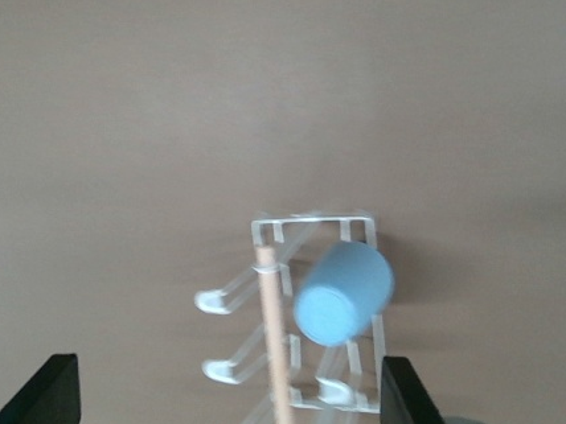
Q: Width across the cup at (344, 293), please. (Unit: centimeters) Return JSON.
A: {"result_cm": 6.6}
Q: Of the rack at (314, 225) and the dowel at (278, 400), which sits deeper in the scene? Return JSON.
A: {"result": "rack"}
